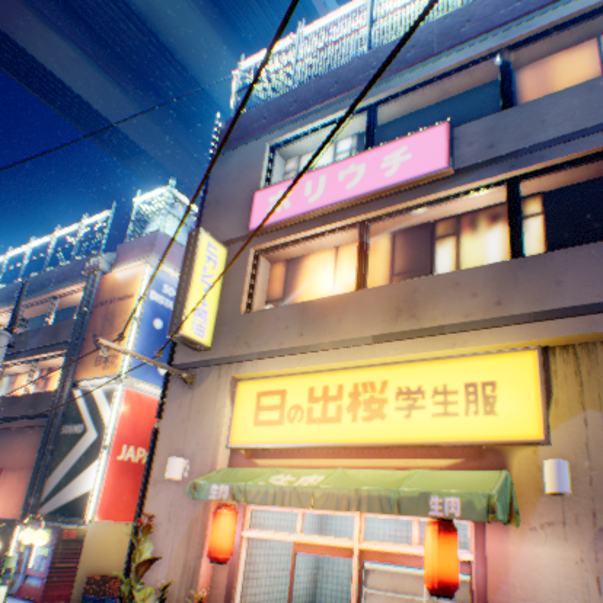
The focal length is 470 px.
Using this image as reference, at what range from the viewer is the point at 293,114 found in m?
12.0

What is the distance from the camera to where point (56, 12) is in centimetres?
2523

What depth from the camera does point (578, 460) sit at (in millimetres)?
5682

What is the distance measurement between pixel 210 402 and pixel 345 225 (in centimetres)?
452

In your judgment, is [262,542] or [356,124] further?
[356,124]

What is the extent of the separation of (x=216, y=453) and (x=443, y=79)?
8.69 meters

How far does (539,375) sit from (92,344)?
15.7m

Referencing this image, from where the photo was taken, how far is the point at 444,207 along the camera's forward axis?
8.81m

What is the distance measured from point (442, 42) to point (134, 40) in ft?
72.3

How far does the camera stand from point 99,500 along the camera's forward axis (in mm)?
14159

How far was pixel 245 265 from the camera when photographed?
1062 centimetres

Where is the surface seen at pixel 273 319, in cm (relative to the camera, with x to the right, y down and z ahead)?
(-56, 42, 944)

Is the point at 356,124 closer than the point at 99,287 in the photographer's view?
Yes

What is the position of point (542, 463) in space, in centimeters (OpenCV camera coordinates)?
(325, 220, 589)

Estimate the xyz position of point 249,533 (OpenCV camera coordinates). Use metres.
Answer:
(-0.93, 4.17, 7.91)

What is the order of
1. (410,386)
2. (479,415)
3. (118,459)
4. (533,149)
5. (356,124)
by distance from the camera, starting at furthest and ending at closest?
(118,459)
(356,124)
(533,149)
(410,386)
(479,415)

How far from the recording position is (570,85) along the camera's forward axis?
8721 millimetres

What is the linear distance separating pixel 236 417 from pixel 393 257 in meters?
4.41

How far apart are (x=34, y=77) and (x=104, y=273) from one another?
58.8 feet

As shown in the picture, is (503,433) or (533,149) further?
(533,149)

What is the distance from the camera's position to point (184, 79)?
28.7 m

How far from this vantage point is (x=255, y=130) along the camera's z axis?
12594mm

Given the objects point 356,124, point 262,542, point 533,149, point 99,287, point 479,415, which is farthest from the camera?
point 99,287
